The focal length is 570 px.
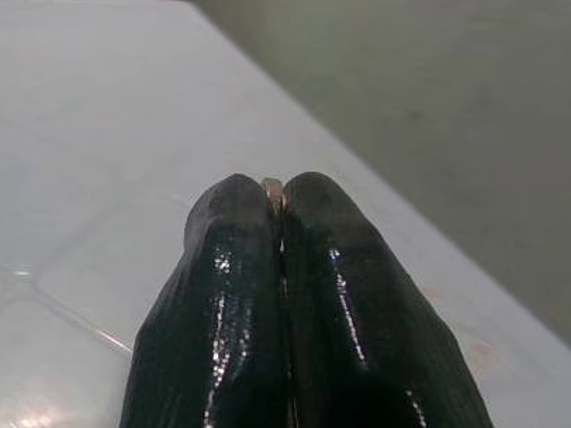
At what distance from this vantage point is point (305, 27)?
945 mm

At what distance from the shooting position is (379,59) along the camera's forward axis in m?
0.813

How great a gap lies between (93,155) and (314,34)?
65.8 cm

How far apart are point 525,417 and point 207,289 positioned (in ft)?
0.630

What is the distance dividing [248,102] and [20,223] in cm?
23.6

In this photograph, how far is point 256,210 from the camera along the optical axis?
0.083 metres

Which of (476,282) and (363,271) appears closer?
(363,271)

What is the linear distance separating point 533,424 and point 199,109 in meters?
0.309

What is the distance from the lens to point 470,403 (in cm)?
6.5

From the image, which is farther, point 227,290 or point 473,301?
point 473,301

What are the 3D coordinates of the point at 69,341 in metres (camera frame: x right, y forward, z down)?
(-0.082, 0.214, 0.048)

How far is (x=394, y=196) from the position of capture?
1.166ft

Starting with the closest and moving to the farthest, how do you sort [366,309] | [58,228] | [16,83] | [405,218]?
1. [366,309]
2. [58,228]
3. [405,218]
4. [16,83]

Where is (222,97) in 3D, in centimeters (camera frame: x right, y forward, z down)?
(-5.3, 46.5, -9.7)

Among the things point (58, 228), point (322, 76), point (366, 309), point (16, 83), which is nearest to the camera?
point (366, 309)

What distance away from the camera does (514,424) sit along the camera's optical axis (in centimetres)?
21.8

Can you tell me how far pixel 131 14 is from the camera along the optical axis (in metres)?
0.732

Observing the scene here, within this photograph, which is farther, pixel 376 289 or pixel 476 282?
pixel 476 282

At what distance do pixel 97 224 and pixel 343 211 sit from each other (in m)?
0.225

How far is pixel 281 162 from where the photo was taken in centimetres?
37.4

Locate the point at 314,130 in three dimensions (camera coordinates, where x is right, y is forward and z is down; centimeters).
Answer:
(2.1, 42.9, -6.3)

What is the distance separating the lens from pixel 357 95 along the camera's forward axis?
33.69 inches

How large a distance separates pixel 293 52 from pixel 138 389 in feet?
3.220
